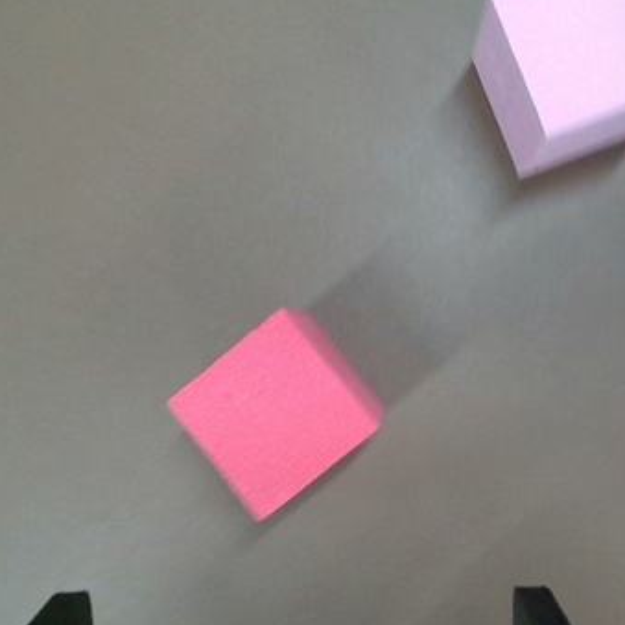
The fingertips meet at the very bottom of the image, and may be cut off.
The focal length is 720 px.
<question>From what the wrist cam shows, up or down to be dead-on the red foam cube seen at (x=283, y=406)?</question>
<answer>Up</answer>
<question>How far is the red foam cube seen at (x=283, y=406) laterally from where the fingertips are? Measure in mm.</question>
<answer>Left 14 mm</answer>
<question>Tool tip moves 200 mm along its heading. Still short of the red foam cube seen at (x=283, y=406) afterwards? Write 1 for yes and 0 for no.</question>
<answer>0</answer>
